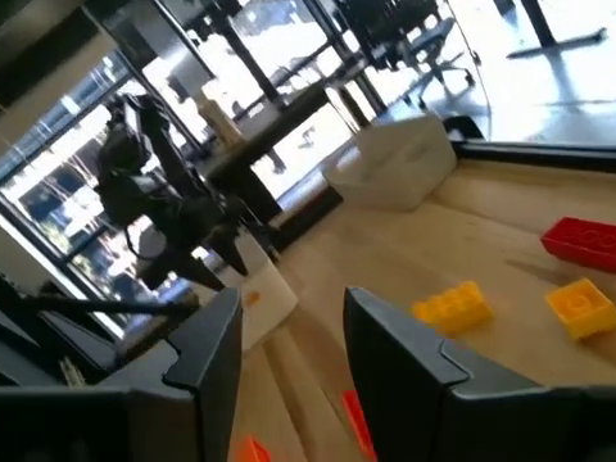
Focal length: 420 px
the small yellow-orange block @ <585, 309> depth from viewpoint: 11.6 in
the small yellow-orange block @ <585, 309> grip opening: 1.4 in
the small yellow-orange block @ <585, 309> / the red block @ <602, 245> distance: 2.6 in
